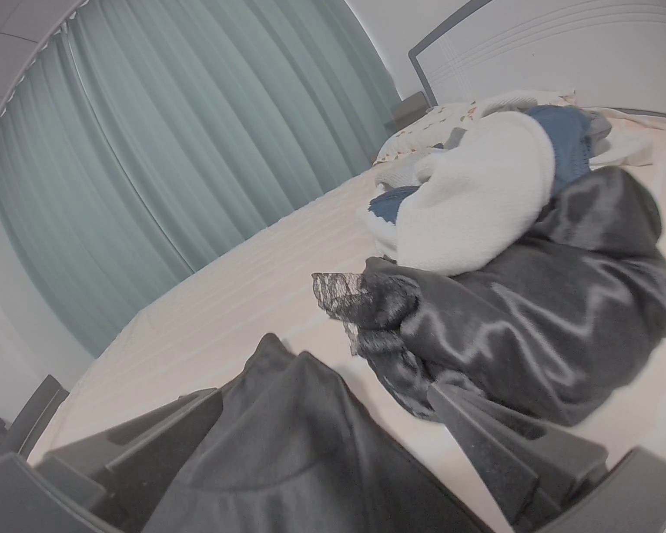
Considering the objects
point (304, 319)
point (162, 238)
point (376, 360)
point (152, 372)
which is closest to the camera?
point (376, 360)

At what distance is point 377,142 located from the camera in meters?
1.340

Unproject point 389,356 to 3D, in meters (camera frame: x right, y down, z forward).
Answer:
(0.032, 0.050, 0.118)

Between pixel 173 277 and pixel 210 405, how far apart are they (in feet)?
5.380

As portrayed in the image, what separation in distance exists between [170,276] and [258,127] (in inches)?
44.33

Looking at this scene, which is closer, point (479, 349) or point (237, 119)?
point (479, 349)

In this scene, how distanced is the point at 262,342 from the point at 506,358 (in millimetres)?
198

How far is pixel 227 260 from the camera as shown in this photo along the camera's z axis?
799 mm

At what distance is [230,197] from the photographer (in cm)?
124.0

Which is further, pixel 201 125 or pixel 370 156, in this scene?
pixel 370 156

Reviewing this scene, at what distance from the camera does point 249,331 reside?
265mm

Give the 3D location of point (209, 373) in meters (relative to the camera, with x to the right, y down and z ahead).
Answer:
(-0.143, 0.124, 0.223)

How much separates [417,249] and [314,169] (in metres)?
1.296

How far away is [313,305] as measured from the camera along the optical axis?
24.9cm

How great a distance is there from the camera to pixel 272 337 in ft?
0.702

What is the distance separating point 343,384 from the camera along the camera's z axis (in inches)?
5.30

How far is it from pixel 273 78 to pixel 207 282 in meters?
1.189

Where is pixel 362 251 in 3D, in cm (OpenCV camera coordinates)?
(4.0, -2.1, 30.9)

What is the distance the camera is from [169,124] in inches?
39.22

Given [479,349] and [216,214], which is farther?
[216,214]

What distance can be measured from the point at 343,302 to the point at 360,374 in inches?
2.21

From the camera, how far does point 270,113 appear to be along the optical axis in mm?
1121

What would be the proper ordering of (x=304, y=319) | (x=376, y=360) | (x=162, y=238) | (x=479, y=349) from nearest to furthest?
(x=479, y=349)
(x=376, y=360)
(x=304, y=319)
(x=162, y=238)
